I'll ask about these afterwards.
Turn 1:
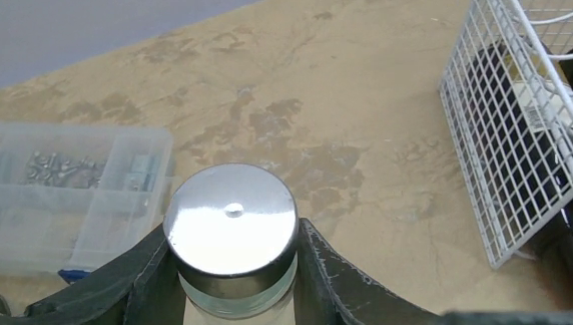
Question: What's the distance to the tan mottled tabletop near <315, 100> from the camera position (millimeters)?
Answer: 460

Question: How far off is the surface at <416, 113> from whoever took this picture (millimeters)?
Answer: 449

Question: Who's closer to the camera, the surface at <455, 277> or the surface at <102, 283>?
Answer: surface at <102, 283>

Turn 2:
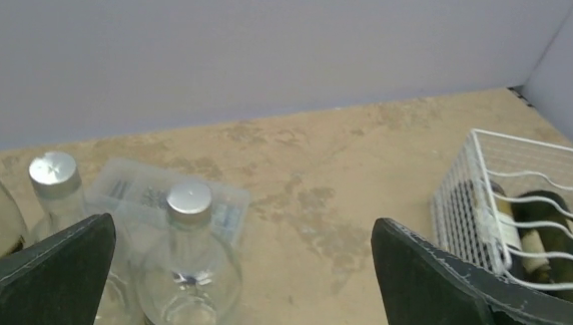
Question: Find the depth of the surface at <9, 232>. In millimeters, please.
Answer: 388

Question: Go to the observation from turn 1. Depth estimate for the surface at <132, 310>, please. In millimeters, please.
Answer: 76

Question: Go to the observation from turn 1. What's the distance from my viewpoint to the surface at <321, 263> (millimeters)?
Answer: 98

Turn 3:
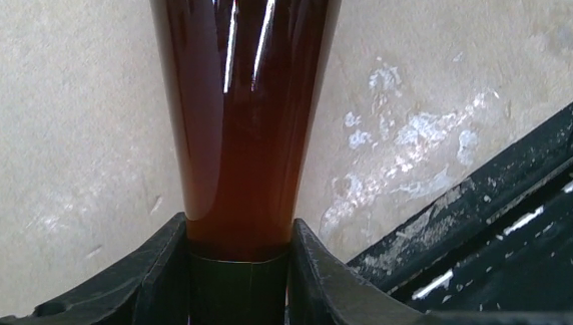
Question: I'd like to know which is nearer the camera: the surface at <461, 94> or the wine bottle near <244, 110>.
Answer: wine bottle near <244, 110>

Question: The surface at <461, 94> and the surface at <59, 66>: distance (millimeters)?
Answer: 157

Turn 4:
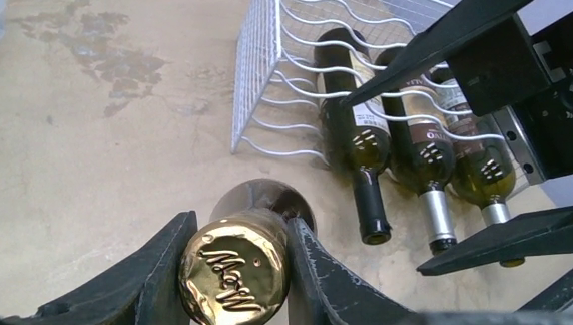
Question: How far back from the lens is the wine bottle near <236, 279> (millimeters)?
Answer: 108

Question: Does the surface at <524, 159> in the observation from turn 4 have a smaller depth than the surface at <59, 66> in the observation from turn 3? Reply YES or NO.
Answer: NO

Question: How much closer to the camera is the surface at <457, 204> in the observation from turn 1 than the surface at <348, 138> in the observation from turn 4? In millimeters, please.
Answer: 85

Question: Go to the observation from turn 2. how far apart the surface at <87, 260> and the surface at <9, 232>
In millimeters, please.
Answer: 335

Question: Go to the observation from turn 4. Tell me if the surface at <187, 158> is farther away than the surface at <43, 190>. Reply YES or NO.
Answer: YES

